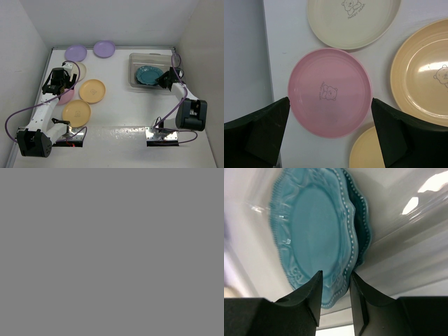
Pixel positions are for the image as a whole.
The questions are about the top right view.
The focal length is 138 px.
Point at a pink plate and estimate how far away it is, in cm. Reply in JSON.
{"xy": [329, 92], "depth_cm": 31.9}
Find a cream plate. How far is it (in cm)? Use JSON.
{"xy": [353, 21], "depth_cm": 29.5}
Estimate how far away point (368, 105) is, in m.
0.283
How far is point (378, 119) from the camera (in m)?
0.123
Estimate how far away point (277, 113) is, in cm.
11.6
